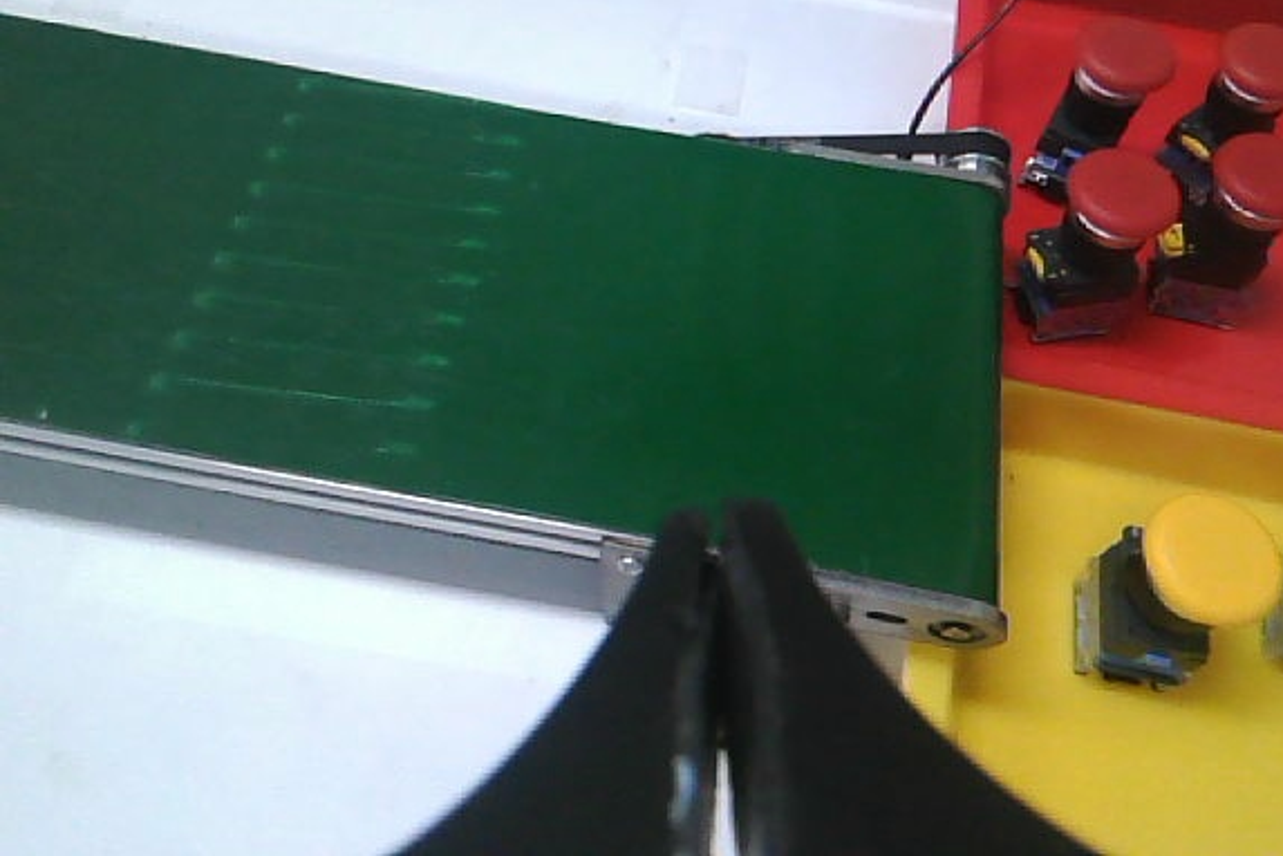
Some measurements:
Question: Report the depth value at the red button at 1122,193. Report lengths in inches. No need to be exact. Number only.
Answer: 15

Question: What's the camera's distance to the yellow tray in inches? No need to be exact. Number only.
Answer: 14

